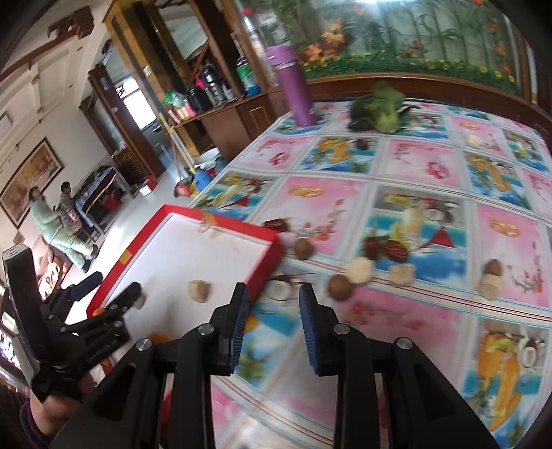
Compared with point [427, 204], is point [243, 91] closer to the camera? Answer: no
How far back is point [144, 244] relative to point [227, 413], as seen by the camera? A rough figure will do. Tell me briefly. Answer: 20cm.
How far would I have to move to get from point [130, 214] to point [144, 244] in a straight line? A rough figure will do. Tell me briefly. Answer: It's about 302cm.
